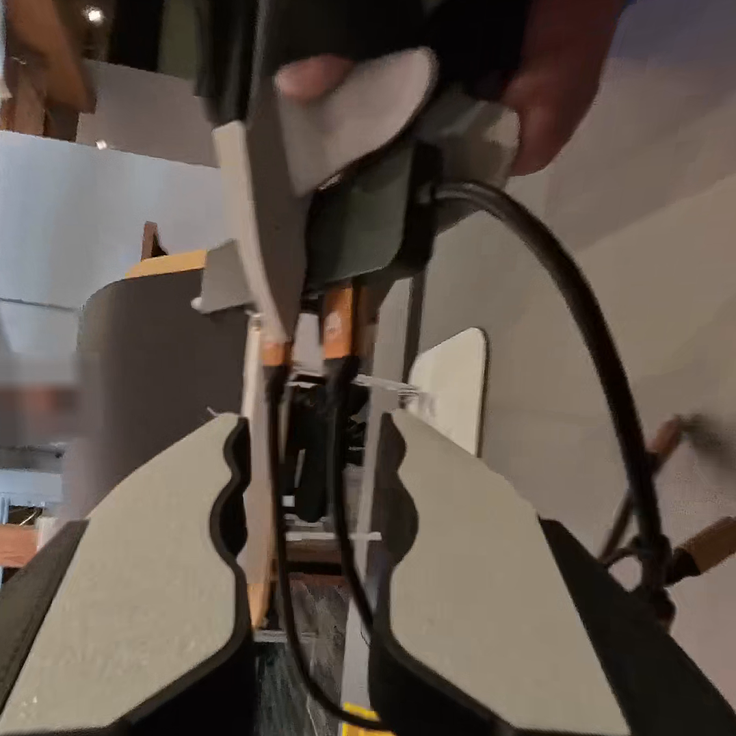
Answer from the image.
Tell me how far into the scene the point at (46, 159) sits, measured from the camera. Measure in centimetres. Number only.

464.3

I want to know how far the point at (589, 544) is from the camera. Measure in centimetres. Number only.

29.2

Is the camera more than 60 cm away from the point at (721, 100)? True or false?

False.

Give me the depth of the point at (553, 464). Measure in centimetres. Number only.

33.8

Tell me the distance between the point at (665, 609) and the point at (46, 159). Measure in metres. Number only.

5.541

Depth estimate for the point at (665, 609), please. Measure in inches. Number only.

5.6

